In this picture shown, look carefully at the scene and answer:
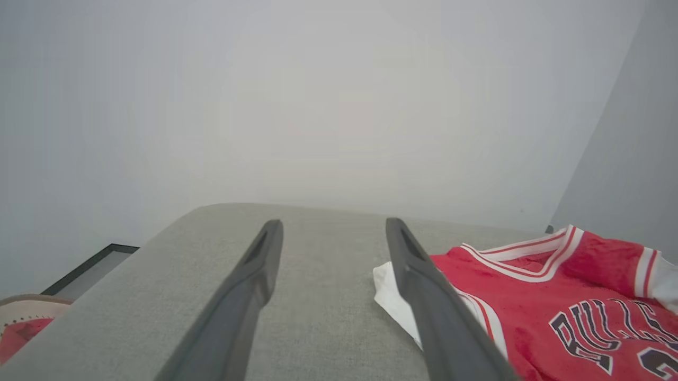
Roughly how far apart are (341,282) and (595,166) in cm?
84.5

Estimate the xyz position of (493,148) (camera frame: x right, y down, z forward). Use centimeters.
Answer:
(38.8, -13.8, 64.2)

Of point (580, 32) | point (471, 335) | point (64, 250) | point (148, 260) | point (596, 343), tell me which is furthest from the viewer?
point (64, 250)

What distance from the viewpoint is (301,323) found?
25.8 cm

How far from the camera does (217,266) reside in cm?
32.9

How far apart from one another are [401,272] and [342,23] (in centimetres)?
62.2

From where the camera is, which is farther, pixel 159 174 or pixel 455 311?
pixel 159 174

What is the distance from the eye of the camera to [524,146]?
24.93 inches

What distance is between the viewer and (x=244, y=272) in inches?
3.00

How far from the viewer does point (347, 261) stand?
0.347 metres

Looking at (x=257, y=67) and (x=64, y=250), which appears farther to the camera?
(x=64, y=250)

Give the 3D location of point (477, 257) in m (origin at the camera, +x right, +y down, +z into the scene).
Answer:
(0.186, 0.074, 0.345)

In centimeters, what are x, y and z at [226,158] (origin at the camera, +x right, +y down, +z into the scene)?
(-31.0, -12.4, 71.4)

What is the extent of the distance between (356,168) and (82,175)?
2.701 ft

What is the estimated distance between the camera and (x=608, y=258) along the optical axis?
0.303 metres

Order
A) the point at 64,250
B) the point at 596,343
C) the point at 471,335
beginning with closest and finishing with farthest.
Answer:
the point at 471,335 < the point at 596,343 < the point at 64,250

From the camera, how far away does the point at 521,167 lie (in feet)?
2.151

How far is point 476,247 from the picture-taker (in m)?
0.400

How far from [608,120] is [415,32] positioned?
577 mm

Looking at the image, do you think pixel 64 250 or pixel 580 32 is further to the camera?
pixel 64 250

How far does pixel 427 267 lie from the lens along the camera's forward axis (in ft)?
0.258

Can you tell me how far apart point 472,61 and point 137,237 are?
1.117 m

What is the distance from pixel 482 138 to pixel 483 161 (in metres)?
0.061
